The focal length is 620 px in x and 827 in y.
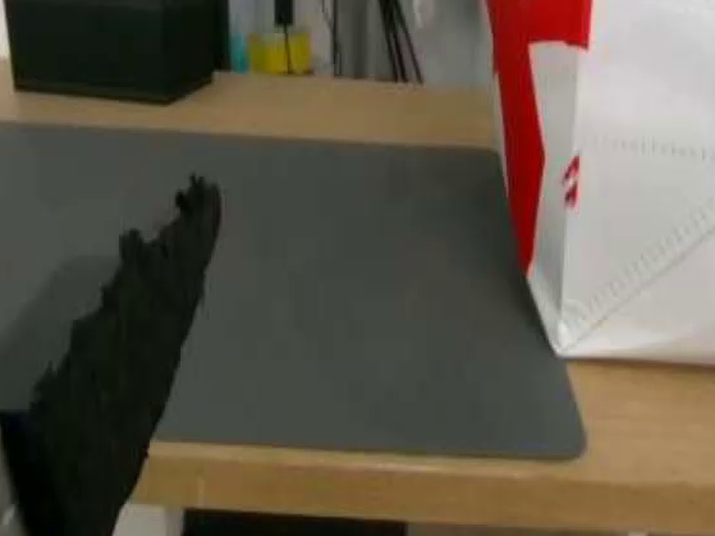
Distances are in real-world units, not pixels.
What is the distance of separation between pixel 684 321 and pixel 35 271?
41.0cm

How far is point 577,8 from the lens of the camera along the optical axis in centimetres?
30.7

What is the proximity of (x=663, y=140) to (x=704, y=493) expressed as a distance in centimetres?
13.4

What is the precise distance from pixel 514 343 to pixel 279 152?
1.094ft

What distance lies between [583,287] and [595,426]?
2.30 inches

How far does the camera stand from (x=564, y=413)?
324mm

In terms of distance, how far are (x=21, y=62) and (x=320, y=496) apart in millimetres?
667

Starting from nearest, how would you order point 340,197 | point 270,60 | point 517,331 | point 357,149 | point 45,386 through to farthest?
point 45,386, point 517,331, point 340,197, point 357,149, point 270,60

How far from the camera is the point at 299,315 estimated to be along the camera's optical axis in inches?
15.68

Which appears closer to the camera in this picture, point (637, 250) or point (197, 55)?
point (637, 250)

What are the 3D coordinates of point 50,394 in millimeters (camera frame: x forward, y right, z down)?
(80, -37, 11)

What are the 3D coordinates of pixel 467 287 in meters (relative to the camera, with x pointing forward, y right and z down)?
(0.422, 0.075, 0.010)

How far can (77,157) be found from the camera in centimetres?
60.6

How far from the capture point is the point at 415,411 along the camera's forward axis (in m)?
0.328

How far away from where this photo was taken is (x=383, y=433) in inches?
12.49

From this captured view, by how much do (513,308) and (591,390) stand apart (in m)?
0.076

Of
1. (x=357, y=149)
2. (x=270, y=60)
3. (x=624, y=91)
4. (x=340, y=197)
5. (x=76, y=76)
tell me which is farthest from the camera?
(x=270, y=60)

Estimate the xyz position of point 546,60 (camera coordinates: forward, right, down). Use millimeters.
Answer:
(327, 104, -85)

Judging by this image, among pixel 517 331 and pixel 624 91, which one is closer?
pixel 624 91

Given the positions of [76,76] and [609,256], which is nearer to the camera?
[609,256]

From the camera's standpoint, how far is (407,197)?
0.540 metres

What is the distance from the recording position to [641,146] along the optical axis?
0.311m

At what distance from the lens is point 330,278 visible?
0.432 meters
